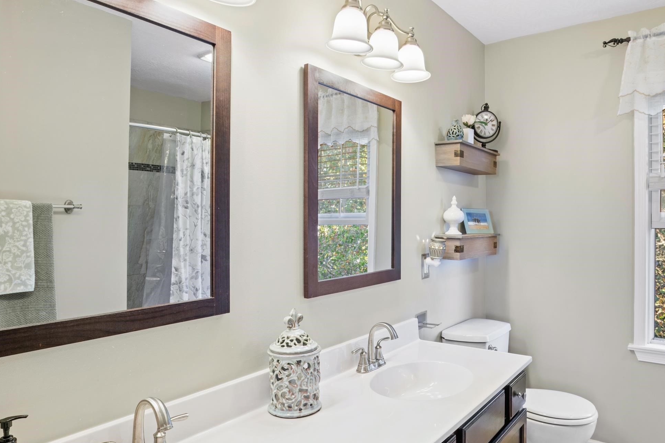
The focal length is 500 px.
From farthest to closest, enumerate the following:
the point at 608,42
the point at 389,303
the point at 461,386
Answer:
the point at 608,42 > the point at 389,303 > the point at 461,386

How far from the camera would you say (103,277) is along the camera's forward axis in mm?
1211

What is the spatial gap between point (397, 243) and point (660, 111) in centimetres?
158

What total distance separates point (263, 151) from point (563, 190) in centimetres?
194

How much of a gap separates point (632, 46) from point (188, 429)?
2698mm

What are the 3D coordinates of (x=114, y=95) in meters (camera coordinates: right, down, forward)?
(-0.51, -0.30, 1.24)

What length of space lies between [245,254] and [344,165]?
1.85 ft

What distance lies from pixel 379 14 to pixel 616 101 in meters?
1.48

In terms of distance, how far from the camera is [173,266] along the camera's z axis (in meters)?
1.35

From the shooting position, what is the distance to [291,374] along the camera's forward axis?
56.2 inches

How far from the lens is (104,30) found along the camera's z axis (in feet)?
3.99

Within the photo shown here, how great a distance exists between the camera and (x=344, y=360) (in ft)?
6.08

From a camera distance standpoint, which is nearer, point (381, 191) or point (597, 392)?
point (381, 191)

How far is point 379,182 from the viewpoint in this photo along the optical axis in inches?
81.6

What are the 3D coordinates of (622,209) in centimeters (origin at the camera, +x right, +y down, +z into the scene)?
(157, -7, 256)

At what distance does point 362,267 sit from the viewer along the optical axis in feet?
6.54

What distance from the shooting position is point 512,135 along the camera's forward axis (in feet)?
9.69

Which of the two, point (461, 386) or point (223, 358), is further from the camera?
point (461, 386)

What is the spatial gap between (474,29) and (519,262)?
1401 millimetres

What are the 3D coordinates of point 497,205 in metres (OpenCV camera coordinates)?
(1.03, -0.10, 3.01)

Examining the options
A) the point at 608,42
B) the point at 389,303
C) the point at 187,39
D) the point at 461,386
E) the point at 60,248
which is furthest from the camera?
the point at 608,42

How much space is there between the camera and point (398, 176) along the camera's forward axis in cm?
219

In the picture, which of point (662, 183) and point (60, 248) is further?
point (662, 183)
